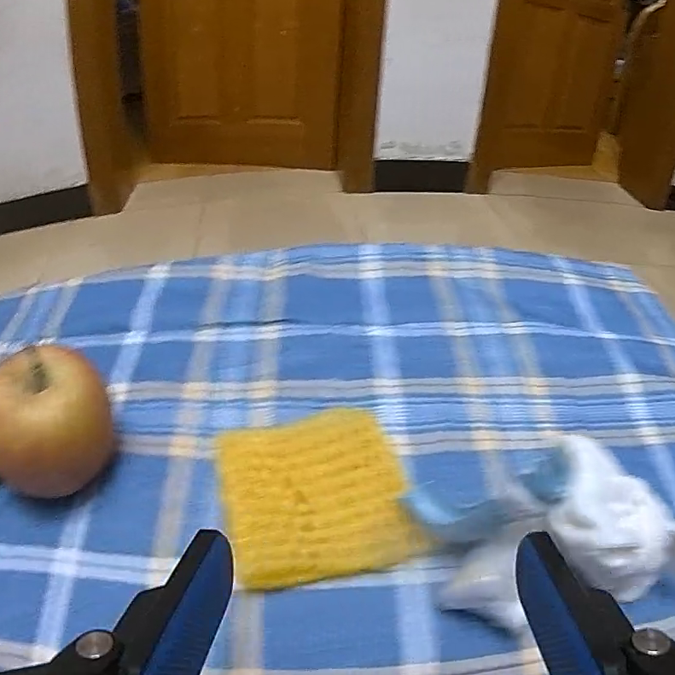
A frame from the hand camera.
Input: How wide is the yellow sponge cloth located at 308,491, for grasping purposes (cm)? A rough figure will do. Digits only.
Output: 8
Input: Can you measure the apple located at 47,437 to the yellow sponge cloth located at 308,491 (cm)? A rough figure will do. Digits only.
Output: 11
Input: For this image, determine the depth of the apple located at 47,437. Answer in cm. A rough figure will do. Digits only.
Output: 18
